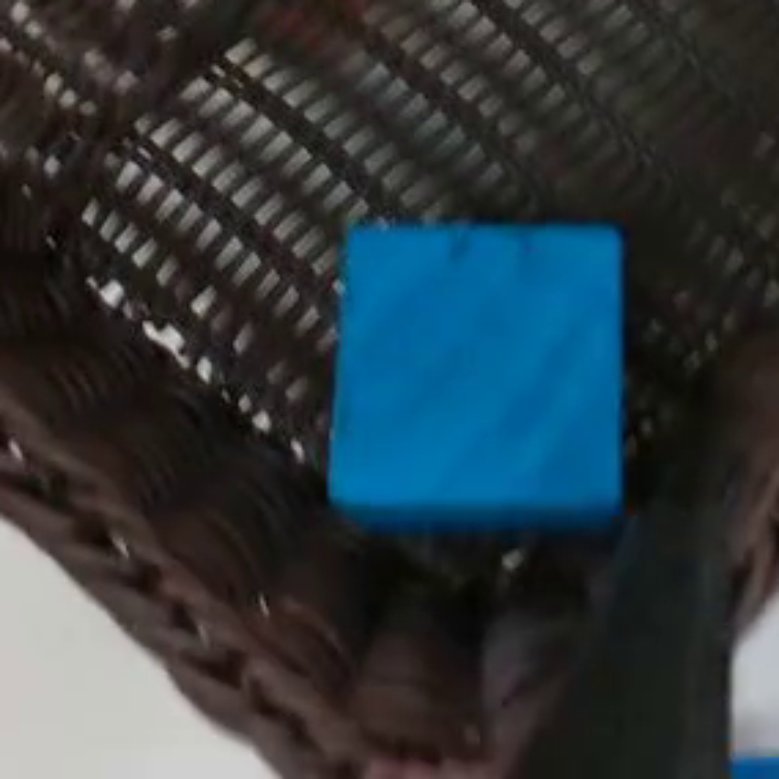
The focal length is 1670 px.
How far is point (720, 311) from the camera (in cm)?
40.8
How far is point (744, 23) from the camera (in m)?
0.432
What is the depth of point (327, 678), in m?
0.275
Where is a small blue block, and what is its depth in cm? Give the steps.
Pixel: (478, 368)
Opposite edges: (475, 226), (475, 528)
Size in the image = 528 − 226 = 302 px
Actual size ≈ 5.7 cm
Distance = focal length × actual size / size in the image = 1670 × 5.7 / 302 = 31.5 cm
